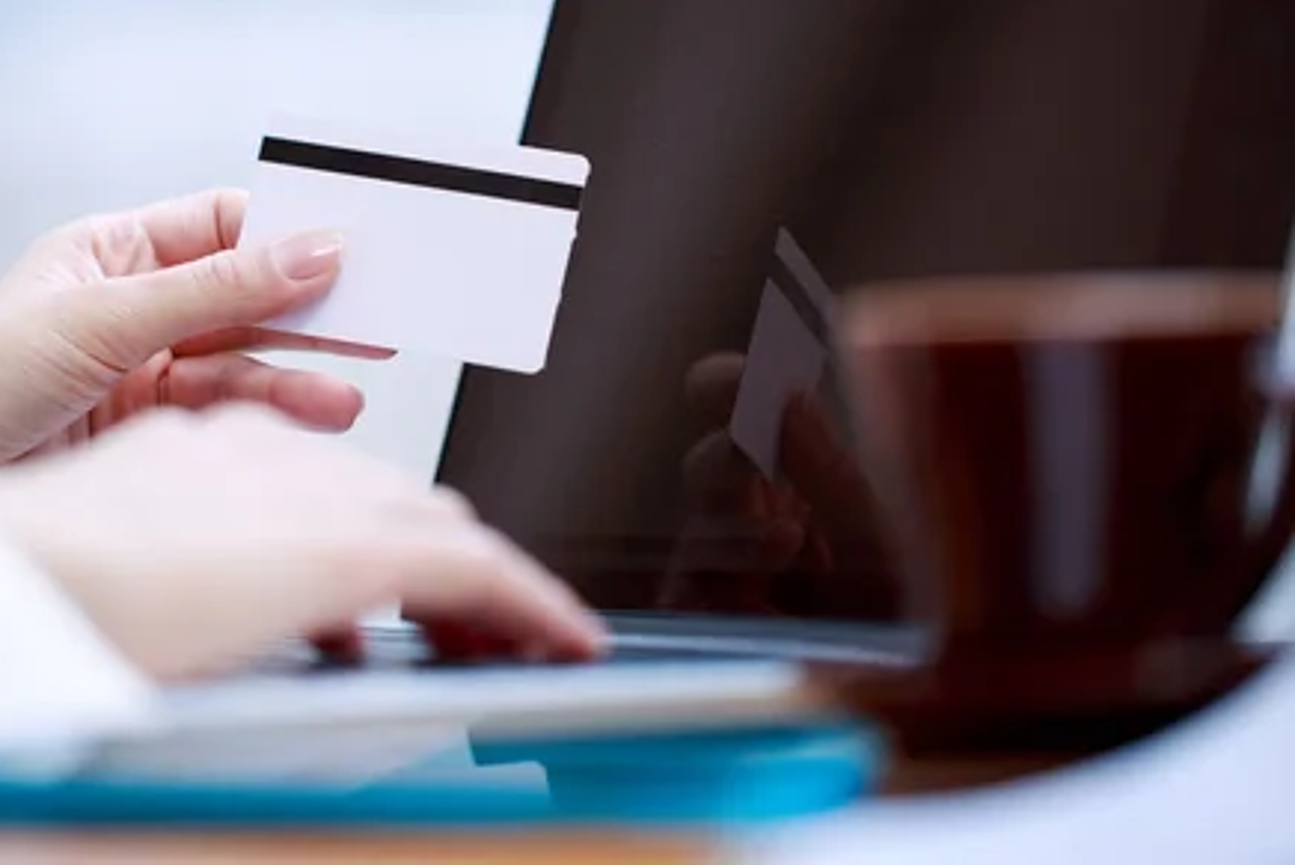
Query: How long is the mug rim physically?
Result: 7.8 centimeters
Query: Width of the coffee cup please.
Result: 8.2 centimeters
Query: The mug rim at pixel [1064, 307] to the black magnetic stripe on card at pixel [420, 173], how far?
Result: 37.8 centimeters
